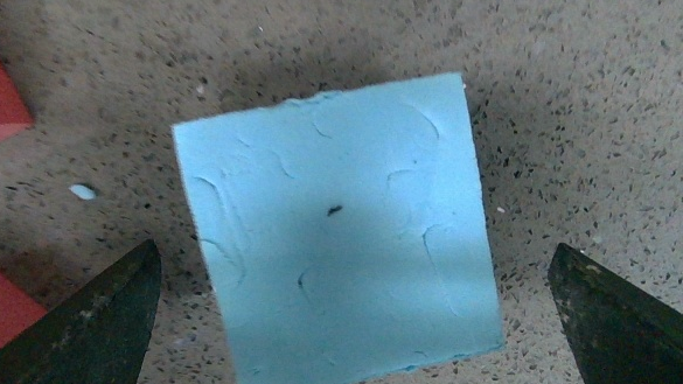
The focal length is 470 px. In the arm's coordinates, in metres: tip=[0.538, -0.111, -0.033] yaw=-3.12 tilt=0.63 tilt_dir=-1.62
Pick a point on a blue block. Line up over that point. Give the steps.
Blue block: at (339, 231)
Where the gripper would land: (355, 259)
Error right in the picture ≈ -0.005 m
Error up in the picture ≈ 0.006 m
Picture right, in the arm's axes = (cos(yaw), sin(yaw)) = (cos(-3.12), sin(-3.12)) = (-1.000, -0.022)
Picture up, in the arm's axes = (-sin(yaw), cos(yaw)) = (0.022, -1.000)
Move = error right × picture right + error up × picture up = -0.005 × (-1.000, -0.022) + 0.006 × (0.022, -1.000) = (0.005, -0.006) m
New position = tip + move = (0.538, -0.111) + (0.005, -0.006) = (0.543, -0.117) m
Length of the move = √(0.005² + (-0.006)²) = 0.008 m
Lined up before moving (within 0.02 m)? 0.008 < 0.02, so yes
